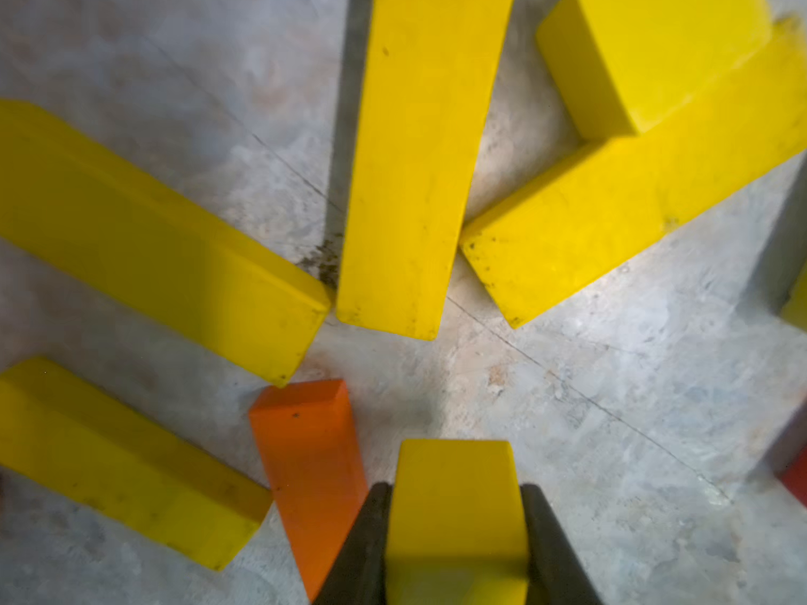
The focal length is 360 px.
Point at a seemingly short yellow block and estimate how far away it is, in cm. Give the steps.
Location: (455, 520)
Opposite edges: (388, 523), (525, 523)
Apparent span = 525 − 388 = 137 px
Physical span ≈ 2.6 cm
Depth = focal length × physical span ÷ apparent span = 360 × 2.6 ÷ 137 = 6.8 cm
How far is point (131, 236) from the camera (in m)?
0.092
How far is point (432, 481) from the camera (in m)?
0.075
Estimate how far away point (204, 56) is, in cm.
9.2
